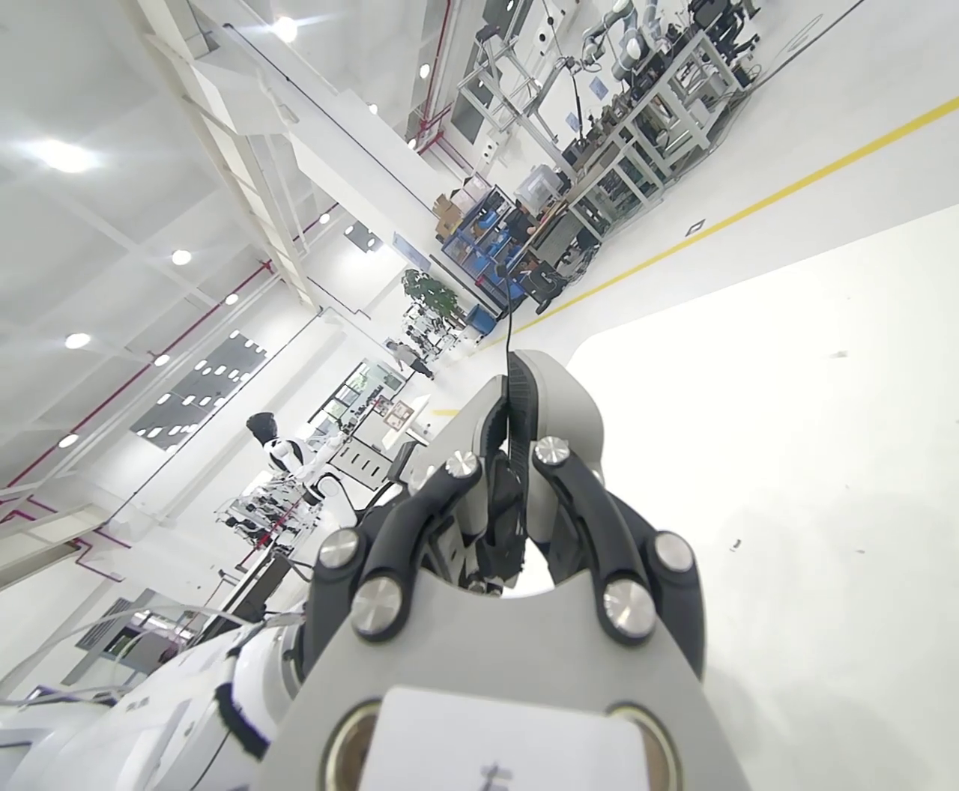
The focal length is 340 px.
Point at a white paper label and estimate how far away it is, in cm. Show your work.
Position in the image: (431, 740)
Endpoints: (373, 738), (641, 738)
Span in the image = 641 - 373 = 268 px
Actual span ~ 4.0 cm
Distance = focal length * actual span / span in the image = 340 * 4.0 / 268 = 5.1 cm
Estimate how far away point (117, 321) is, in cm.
492.4
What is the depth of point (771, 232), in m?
1.739
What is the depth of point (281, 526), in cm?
259.4
